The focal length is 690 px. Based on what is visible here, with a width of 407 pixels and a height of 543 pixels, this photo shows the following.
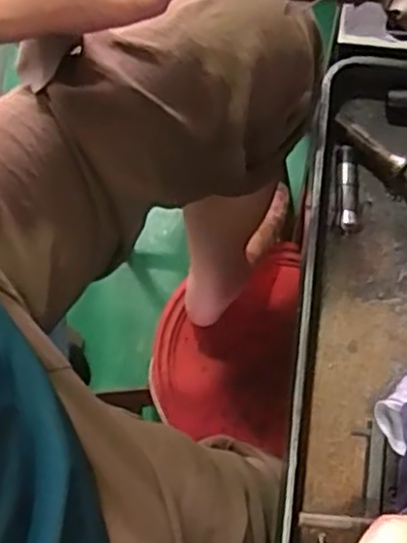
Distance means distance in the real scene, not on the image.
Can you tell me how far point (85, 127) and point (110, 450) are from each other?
21.7cm

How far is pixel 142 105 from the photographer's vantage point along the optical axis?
19.11 inches

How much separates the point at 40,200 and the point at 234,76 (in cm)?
16.2

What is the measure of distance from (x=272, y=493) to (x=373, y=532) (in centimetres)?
43.5

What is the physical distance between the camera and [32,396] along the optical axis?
1.304 feet

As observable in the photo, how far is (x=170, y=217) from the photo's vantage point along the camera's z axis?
133.6cm

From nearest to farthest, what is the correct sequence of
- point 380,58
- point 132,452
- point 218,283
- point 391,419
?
point 391,419 < point 132,452 < point 380,58 < point 218,283

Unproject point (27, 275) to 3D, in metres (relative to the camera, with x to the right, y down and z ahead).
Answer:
(-0.117, 0.004, 0.473)

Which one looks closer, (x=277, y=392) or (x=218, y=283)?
(x=218, y=283)

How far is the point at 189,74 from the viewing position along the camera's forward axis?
497mm

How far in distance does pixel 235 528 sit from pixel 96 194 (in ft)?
0.936

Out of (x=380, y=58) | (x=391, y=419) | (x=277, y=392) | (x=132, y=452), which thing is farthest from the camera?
(x=277, y=392)

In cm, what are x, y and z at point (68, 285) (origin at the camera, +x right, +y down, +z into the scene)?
(-9.5, 1.1, 49.7)

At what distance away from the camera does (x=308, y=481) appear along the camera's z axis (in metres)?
0.541

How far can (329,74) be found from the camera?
60.8cm

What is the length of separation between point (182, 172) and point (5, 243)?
0.136m

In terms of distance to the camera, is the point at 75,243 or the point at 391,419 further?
the point at 75,243

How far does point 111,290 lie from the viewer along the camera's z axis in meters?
1.331

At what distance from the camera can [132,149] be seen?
1.606 ft

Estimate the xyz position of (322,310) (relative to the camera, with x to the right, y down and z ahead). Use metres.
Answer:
(0.101, 0.034, 0.584)

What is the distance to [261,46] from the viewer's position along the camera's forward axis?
50.6cm

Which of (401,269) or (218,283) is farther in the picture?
(218,283)

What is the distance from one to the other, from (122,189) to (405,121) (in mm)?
277
